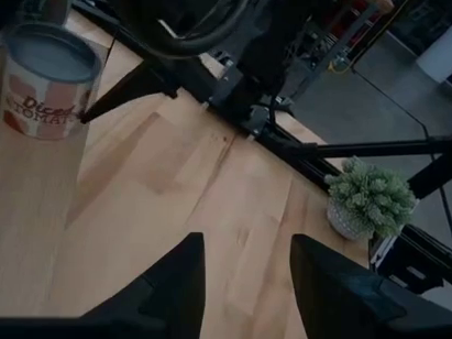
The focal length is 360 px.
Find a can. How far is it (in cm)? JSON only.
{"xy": [45, 89], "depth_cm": 23.9}
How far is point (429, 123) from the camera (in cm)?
463.4
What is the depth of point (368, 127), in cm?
364.4
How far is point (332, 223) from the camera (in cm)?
66.7
